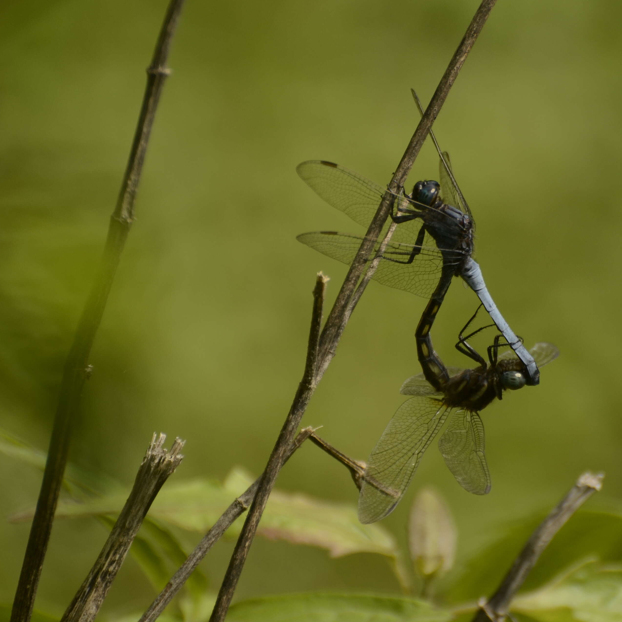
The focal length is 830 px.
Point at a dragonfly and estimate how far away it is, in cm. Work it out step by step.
Position in the image: (411, 246)
Endpoints: (315, 159), (538, 380)
Span in pixels = √((538 − 315)² + (380 − 159)²) = 314 px
Real span ≈ 6.6 cm
Depth = focal length × real span ÷ span in pixels = 830 × 6.6 ÷ 314 = 17.4 cm
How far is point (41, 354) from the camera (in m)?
0.11
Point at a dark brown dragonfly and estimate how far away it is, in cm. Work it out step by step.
Position in the image: (447, 423)
Endpoints: (358, 507), (546, 342)
Span in pixels = √((546 − 358)² + (507 − 342)²) = 250 px
Real span ≈ 4.6 cm
Depth = focal length × real span ÷ span in pixels = 830 × 4.6 ÷ 250 = 15.3 cm
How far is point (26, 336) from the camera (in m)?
0.11
